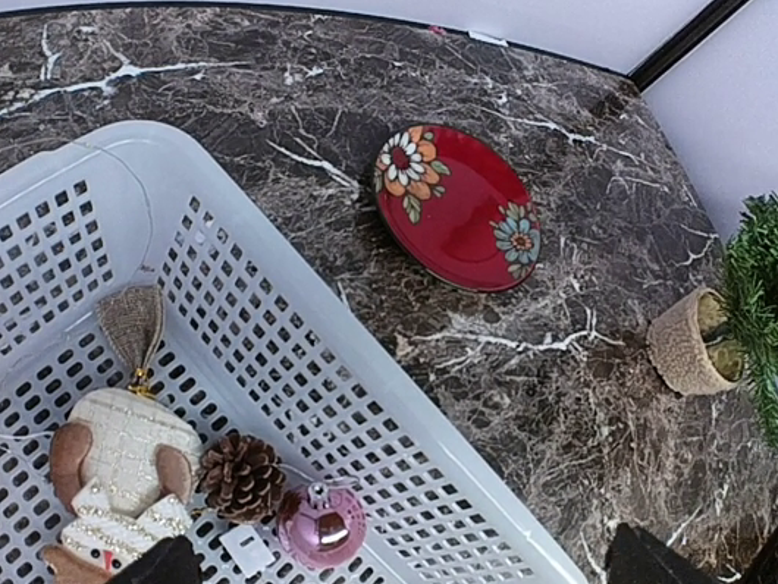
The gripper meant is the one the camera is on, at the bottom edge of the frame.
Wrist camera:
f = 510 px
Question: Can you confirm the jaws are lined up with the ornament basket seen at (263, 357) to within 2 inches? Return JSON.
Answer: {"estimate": false}

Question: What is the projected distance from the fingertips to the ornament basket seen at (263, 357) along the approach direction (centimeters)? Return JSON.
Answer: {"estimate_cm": 15.4}

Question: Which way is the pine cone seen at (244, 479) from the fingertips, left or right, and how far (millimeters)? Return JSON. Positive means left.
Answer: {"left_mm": 75}

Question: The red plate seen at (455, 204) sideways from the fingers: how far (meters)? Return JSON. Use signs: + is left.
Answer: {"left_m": -0.047}

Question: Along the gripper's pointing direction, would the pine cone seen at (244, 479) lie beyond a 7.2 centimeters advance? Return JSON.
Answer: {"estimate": true}

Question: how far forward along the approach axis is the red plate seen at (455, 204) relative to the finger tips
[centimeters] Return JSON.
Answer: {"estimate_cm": 34.2}

